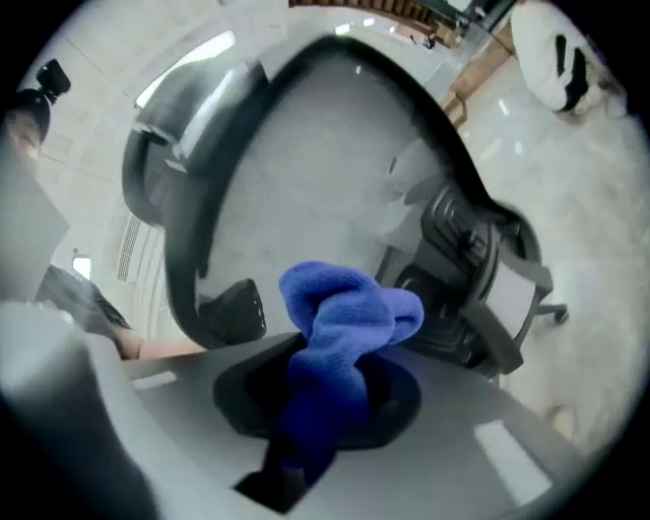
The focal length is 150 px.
Estimate depth: the surface at x=382, y=228.
=> Around 139 cm
What's the z-distance of the surface at x=321, y=238 from the camera?
=> Around 189 cm
Taking depth into account, what's the distance between the surface at x=382, y=228 and the surface at x=321, y=238?
=> Around 77 cm
Measure how far the surface at x=286, y=216 and the surface at x=404, y=125 are from each other.
=> Around 251 cm
Tell me the distance between the camera and the surface at x=388, y=143.
=> Around 191 cm
Taking depth into account, what's the distance between the surface at x=388, y=143 and the surface at x=411, y=208?
=> Around 168 cm
Tell me the distance between the camera and the surface at x=286, y=216.
=> Around 188 cm
